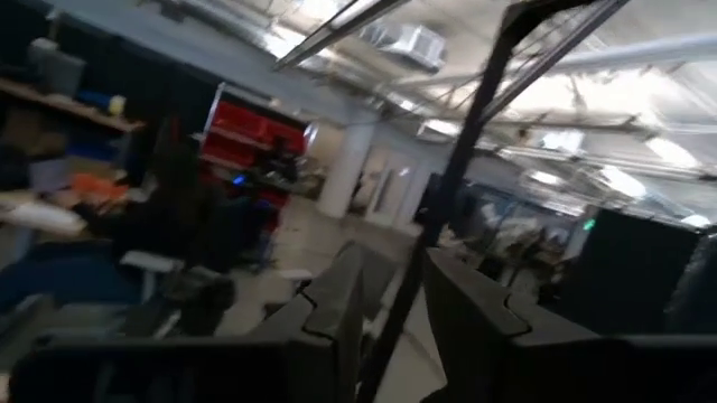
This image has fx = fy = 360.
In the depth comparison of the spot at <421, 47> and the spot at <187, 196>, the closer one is the spot at <187, 196>.
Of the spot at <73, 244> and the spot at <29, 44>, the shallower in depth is the spot at <73, 244>.
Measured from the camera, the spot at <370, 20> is 8 ft away.
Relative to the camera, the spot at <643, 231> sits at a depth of 6 ft.
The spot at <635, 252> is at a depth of 6 ft.
